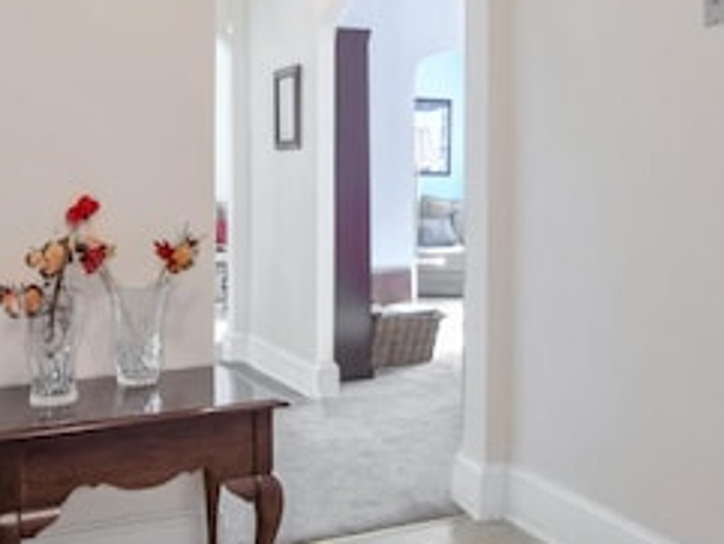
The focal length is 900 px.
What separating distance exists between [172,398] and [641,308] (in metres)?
1.27

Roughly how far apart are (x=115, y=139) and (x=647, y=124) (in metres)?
1.47

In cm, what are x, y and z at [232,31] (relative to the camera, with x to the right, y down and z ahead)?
(-84, -158, 579)

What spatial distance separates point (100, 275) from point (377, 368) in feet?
10.0

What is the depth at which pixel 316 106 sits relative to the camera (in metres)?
4.73

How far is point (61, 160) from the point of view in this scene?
2461 millimetres

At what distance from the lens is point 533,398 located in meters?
2.95

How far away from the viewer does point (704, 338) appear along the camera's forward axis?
7.40 feet

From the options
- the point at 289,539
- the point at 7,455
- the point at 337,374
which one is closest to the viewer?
the point at 7,455

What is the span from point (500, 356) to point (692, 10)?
1313 millimetres

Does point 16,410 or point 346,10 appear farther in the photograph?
point 346,10

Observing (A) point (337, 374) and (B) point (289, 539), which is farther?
(A) point (337, 374)

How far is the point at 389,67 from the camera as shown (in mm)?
5627

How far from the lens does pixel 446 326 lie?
6.92 metres

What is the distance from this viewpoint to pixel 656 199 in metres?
2.39

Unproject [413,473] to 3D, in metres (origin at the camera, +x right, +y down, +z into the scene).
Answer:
(0.20, 0.77, 3.52)

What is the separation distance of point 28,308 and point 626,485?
166 centimetres

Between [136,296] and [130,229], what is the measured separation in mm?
272

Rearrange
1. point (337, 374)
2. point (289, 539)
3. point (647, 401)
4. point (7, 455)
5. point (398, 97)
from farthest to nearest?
1. point (398, 97)
2. point (337, 374)
3. point (289, 539)
4. point (647, 401)
5. point (7, 455)

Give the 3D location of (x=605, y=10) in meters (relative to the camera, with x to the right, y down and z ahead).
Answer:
(0.70, -0.76, 2.54)

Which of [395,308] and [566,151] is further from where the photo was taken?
[395,308]

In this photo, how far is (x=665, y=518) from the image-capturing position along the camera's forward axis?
7.90 ft

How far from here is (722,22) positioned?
83.8 inches
